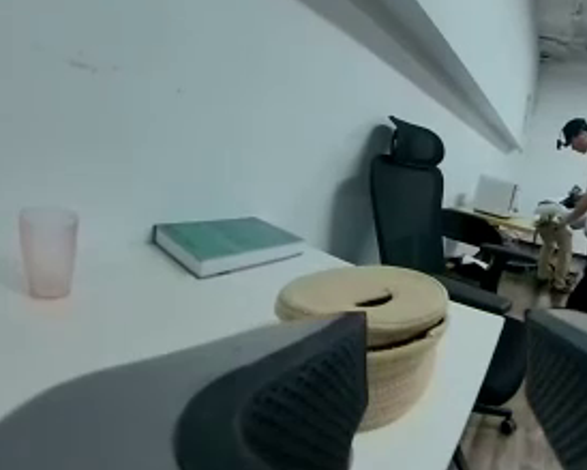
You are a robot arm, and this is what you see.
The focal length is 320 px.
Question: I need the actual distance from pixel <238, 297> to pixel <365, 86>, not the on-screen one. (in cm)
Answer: Roughly 78.9cm.

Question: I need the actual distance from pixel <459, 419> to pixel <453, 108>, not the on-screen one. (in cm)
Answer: Roughly 177.3cm.

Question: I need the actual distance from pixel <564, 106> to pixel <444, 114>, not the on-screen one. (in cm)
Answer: Roughly 373.5cm.

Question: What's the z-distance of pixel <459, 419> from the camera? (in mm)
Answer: Estimated at 324mm.

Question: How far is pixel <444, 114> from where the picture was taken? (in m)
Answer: Approximately 1.563m.

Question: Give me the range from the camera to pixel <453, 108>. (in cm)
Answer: About 162.9cm from the camera.

